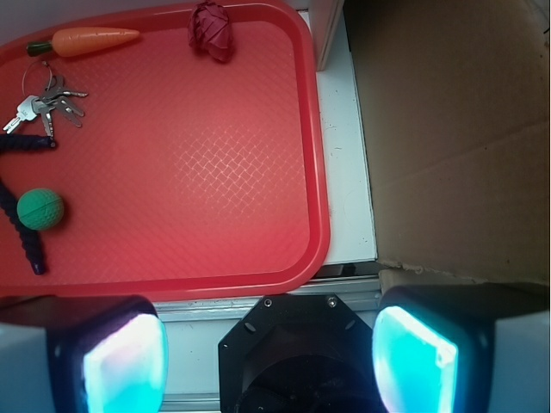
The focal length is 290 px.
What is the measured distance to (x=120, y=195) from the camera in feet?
1.031

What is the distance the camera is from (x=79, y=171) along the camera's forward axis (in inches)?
12.45

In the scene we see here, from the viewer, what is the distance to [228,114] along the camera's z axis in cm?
32.1

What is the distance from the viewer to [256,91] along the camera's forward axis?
1.059ft

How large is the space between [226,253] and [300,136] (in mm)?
154

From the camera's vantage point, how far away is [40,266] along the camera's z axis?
0.302 meters

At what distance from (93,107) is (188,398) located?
34.8cm

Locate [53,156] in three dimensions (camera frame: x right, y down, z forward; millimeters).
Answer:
(-243, -64, 317)

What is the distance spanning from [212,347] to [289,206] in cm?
17.6

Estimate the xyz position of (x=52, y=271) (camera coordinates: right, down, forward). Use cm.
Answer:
(-23.8, 6.9, 30.8)

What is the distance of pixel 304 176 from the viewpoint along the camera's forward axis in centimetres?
31.6

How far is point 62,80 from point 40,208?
0.163 metres

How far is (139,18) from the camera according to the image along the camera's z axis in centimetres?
31.9

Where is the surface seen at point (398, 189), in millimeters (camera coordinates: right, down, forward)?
(121, -19, 248)

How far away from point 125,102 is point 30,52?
0.484 ft

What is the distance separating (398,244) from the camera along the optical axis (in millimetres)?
259

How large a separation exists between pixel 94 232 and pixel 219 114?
0.194m

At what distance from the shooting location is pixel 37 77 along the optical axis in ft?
1.065
